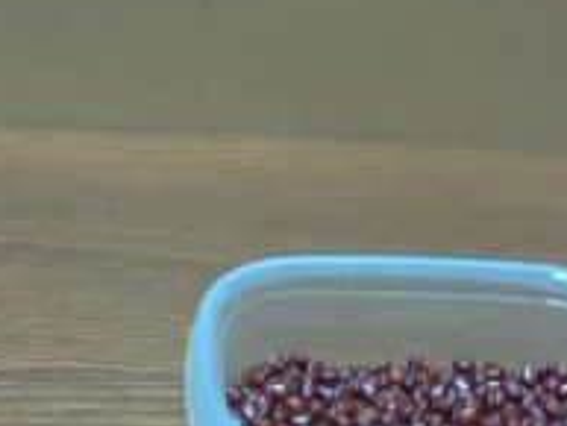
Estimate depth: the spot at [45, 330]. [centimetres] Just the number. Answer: 42.5
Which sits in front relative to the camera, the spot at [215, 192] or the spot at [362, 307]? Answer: spot at [362, 307]
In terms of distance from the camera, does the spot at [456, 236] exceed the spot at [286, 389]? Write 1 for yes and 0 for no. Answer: 1
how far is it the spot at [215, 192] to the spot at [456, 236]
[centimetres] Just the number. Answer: 13.4
